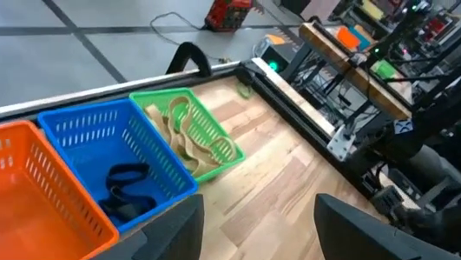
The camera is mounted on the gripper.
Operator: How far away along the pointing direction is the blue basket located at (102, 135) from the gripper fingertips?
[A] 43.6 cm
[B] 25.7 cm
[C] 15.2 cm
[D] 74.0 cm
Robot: B
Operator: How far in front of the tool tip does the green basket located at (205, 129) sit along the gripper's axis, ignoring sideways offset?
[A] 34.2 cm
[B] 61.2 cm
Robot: A
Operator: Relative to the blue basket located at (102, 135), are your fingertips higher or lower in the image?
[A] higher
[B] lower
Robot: B
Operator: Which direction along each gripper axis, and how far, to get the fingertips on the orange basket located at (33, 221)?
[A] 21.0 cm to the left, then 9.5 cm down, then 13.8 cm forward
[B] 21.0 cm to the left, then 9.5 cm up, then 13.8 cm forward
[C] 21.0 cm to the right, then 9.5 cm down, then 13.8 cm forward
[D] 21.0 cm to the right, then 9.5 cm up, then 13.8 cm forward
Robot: A
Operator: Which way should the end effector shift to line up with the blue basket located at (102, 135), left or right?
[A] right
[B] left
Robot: B
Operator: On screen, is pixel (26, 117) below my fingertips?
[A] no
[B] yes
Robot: A
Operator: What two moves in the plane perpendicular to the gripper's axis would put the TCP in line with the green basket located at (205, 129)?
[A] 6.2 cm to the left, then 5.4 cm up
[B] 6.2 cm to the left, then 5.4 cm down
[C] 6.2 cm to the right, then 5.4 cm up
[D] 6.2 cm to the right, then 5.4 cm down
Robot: B
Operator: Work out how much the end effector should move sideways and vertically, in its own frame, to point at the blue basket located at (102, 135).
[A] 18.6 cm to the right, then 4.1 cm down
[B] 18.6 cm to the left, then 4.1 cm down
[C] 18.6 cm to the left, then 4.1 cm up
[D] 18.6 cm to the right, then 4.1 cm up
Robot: B
